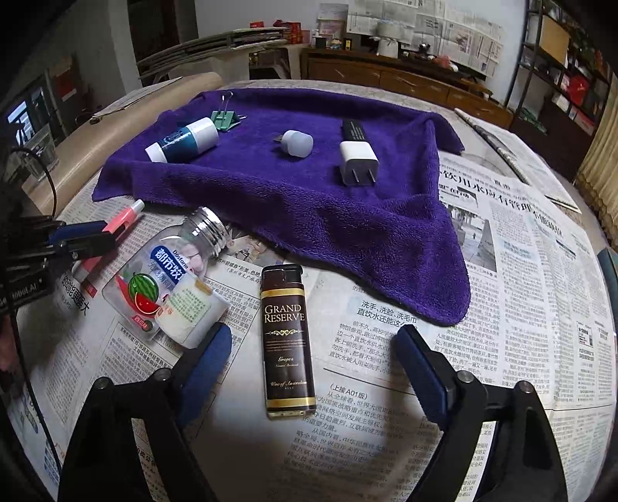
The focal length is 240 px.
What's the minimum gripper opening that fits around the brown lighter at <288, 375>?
2.2cm.
